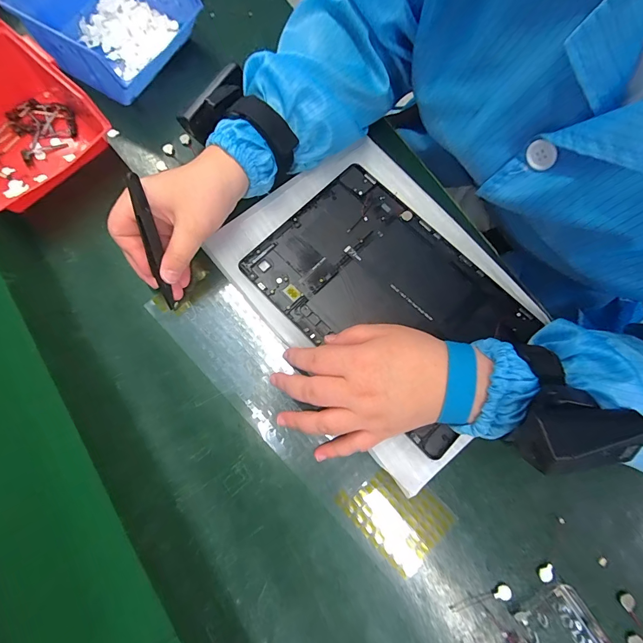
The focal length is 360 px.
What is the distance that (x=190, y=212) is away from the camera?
0.278 metres

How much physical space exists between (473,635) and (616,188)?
32.1 centimetres

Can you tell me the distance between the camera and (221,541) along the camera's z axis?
280 mm

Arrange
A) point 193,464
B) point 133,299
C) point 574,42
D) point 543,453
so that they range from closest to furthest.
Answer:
point 574,42 → point 543,453 → point 193,464 → point 133,299

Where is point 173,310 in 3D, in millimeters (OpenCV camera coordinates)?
(-132, -10, 322)

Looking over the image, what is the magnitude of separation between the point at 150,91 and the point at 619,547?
60.4 centimetres

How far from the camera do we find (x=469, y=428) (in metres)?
0.258

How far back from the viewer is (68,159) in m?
0.352

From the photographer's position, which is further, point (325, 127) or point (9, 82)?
point (9, 82)

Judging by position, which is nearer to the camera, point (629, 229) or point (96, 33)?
point (629, 229)

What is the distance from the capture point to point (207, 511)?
285 millimetres

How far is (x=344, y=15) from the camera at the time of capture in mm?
291

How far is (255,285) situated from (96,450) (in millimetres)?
184

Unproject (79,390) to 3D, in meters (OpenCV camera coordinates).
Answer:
(-0.200, 0.058, 0.299)

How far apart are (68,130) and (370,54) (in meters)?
0.301

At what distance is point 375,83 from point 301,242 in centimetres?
15.0

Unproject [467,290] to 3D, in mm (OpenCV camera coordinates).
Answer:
(135, -29, 335)

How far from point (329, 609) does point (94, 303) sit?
12.50 inches

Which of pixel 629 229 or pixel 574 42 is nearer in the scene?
pixel 574 42

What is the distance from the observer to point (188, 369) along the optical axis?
1.021ft

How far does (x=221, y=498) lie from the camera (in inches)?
11.31

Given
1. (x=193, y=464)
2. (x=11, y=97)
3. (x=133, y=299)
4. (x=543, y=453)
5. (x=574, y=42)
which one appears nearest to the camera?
(x=574, y=42)

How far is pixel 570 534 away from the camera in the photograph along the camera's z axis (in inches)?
11.16
